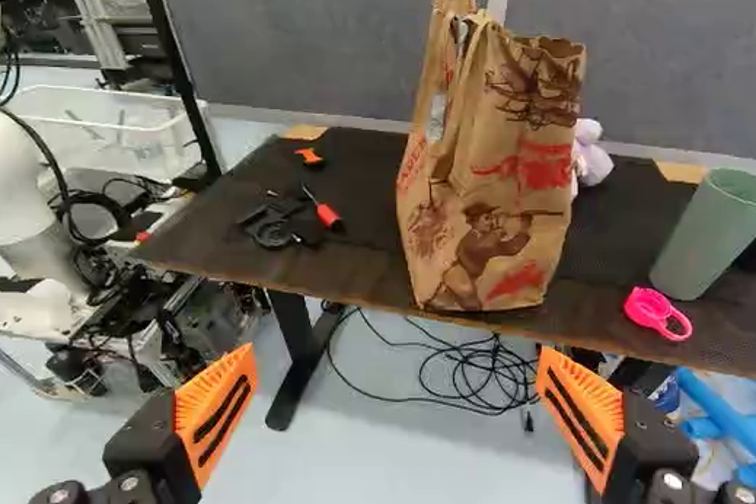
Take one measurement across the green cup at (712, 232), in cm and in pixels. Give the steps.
Real size ≈ 8.4 cm
Opposite edges: (685, 208), (737, 255)
Size in pixels = √((737 − 685)² + (255 − 208)²) = 70 px
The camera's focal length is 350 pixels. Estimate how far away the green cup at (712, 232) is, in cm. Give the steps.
Distance = focal length × real size ÷ size in pixels = 350 × 8.4 ÷ 70 = 42.0 cm
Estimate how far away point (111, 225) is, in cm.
83.2
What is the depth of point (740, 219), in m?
0.399
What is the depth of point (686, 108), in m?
0.791
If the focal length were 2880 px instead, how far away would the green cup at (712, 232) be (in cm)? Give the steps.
Distance = focal length × real size ÷ size in pixels = 2880 × 8.4 ÷ 70 = 345.6 cm
